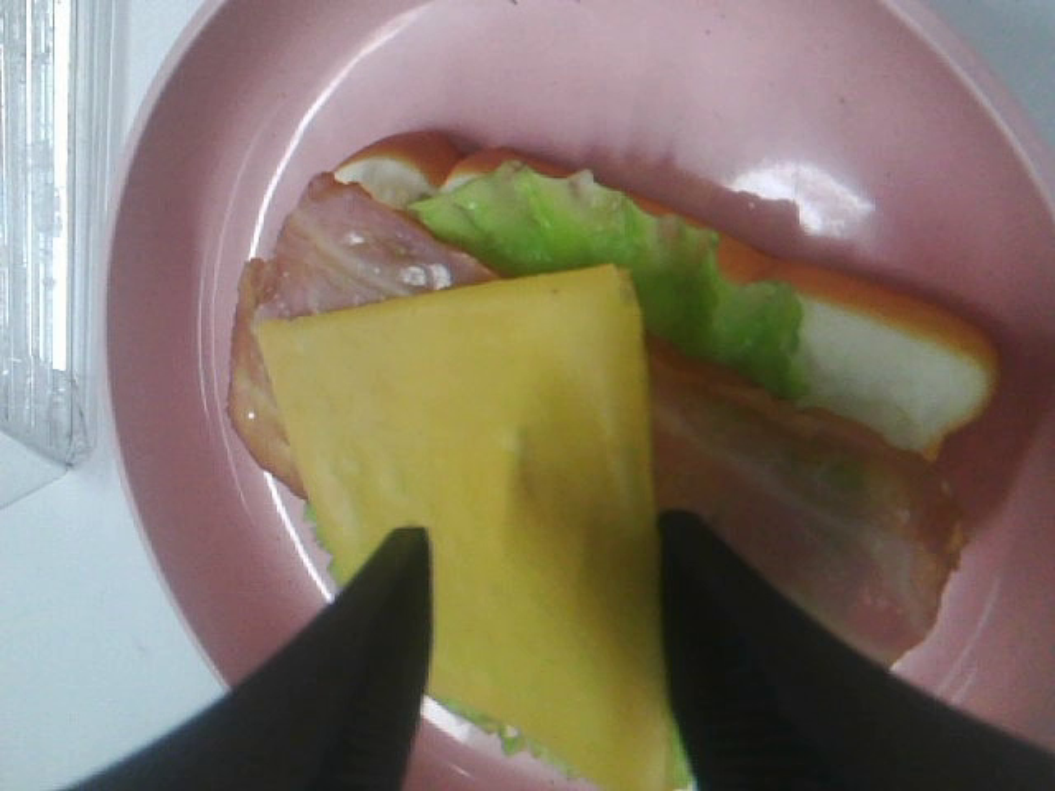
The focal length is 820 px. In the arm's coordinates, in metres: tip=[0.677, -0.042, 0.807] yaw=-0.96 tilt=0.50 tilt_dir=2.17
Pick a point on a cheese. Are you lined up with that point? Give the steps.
Cheese: pixel (478, 412)
Going straight down, the gripper lands at: (544, 563)
Error right in the image ≈ -0.014 m
Error up in the image ≈ 0.020 m
Image right, in the arm's axes = (cos(yaw), sin(yaw)) = (cos(-0.96), sin(-0.96)) = (0.574, -0.819)
Image up, in the arm's axes = (-sin(yaw), cos(yaw)) = (0.819, 0.574)
Move = error right · image right + error up · image up = -0.014 · (0.574, -0.819) + 0.020 · (0.819, 0.574) = (0.008, 0.023) m
Goal = tip + move = (0.677, -0.042) + (0.008, 0.023) = (0.685, -0.019) m
Distance to move = √(0.008² + 0.023²) = 0.024 m
Lined up (within 0.02 m)? 0.024 ≥ 0.02, so no
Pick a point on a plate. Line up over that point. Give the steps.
Plate: pixel (836, 132)
Going straight down, the gripper lands at: (544, 563)
Error right in the image ≈ 0.025 m
Error up in the image ≈ 0.060 m
Image right, in the arm's axes = (cos(yaw), sin(yaw)) = (cos(-0.96), sin(-0.96)) = (0.574, -0.819)
Image up, in the arm's axes = (-sin(yaw), cos(yaw)) = (0.819, 0.574)
Move = error right · image right + error up · image up = 0.025 · (0.574, -0.819) + 0.060 · (0.819, 0.574) = (0.063, 0.014) m
Goal = tip + move = (0.677, -0.042) + (0.063, 0.014) = (0.740, -0.028) m
Distance to move = √(0.063² + 0.014²) = 0.065 m
Lined up already (within 0.02 m)? 0.065 ≥ 0.02, so no
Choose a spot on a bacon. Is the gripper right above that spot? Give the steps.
Bacon: pixel (844, 519)
Going straight down, the gripper lands at: (544, 563)
Error right in the image ≈ 0.038 m
Error up in the image ≈ 0.006 m
Image right, in the arm's axes = (cos(yaw), sin(yaw)) = (cos(-0.96), sin(-0.96)) = (0.574, -0.819)
Image up, in the arm's axes = (-sin(yaw), cos(yaw)) = (0.819, 0.574)
Move = error right · image right + error up · image up = 0.038 · (0.574, -0.819) + 0.006 · (0.819, 0.574) = (0.027, -0.028) m
Goal = tip + move = (0.677, -0.042) + (0.027, -0.028) = (0.704, -0.070) m
Distance to move = √(0.027² + (-0.028)²) = 0.039 m
Lined up (within 0.02 m)? 0.039 ≥ 0.02, so no
